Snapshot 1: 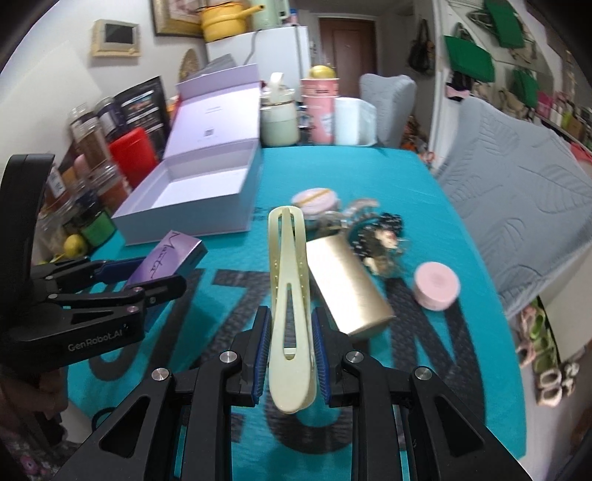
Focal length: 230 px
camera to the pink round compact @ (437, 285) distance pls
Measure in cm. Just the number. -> 18.5
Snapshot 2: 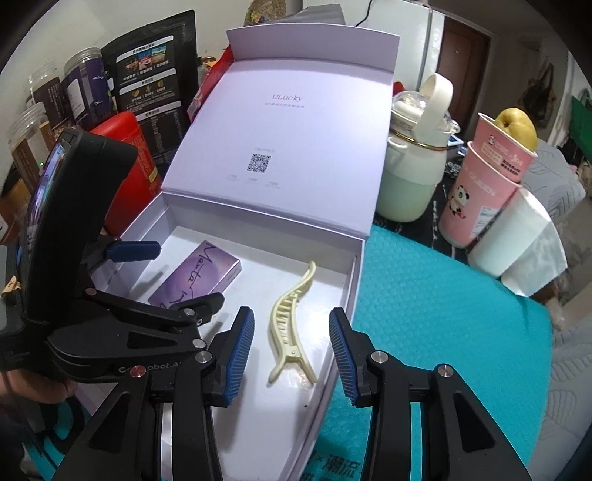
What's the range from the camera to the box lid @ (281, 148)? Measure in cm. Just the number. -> 19.8
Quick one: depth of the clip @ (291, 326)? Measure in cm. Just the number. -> 17.5
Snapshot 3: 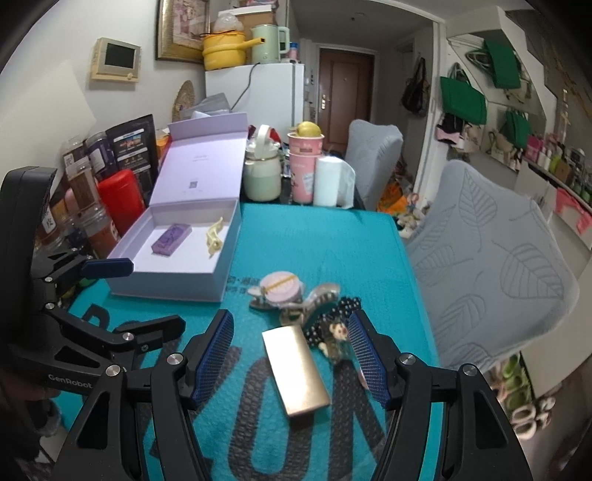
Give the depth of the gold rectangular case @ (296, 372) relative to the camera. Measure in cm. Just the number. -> 20.7
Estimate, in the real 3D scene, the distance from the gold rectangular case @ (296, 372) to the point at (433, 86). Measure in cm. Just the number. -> 208.9
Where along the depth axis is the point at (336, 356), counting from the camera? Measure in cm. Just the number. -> 23.8
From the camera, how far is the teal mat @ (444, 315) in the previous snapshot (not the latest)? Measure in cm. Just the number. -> 19.0
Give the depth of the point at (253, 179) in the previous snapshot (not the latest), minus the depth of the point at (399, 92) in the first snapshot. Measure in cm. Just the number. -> -25.2
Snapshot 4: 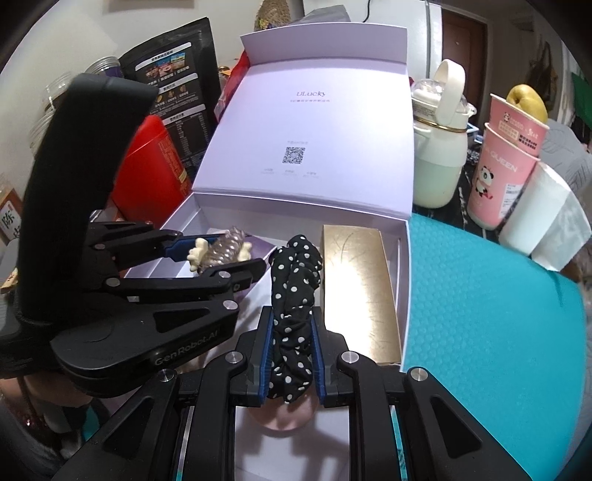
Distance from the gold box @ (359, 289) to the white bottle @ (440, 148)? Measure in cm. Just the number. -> 19.0
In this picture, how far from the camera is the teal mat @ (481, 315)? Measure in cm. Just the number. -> 15.5
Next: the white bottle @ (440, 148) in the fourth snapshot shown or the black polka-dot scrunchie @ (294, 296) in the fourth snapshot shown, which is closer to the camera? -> black polka-dot scrunchie
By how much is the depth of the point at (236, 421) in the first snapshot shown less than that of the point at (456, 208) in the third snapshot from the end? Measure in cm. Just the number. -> 9.3
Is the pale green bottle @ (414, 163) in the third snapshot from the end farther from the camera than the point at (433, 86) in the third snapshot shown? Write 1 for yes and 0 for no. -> 0
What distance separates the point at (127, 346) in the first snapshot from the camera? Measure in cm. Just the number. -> 18.4
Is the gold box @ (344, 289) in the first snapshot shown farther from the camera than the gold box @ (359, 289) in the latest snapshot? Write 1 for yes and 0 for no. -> 1
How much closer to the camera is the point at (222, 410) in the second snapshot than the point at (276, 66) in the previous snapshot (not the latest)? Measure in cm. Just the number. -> 68.6
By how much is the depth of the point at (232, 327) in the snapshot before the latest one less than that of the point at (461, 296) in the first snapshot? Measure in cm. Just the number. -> 7.3
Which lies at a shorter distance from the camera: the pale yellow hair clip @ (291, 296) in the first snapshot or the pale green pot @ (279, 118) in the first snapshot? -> pale yellow hair clip
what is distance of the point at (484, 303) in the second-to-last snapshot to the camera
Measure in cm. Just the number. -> 25.0
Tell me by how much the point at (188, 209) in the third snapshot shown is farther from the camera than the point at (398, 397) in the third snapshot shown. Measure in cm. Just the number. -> 40.1
